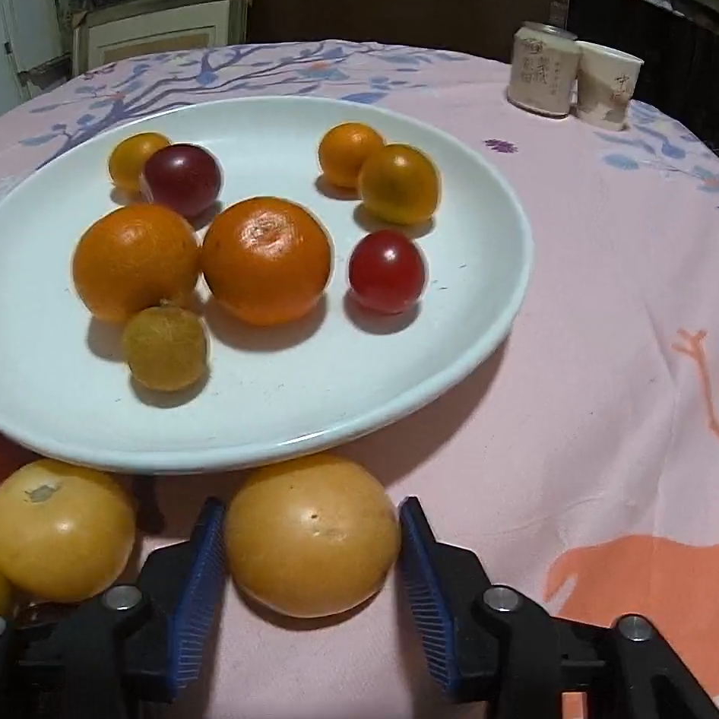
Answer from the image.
Operator: How much is the distance from the paper cup at (607, 82) to the yellow-orange round fruit at (311, 533) in metres? Just the number.
Robot: 0.473
Operator: Tell me how wide the yellow-orange round fruit is. In metres, please. Just the number.
Robot: 0.042
Operator: Nearer to camera: the paper cup, or the white oval plate?
Robot: white oval plate
Operator: Need to know the nearer one: the yellow-orange round fruit or the can.
Robot: yellow-orange round fruit
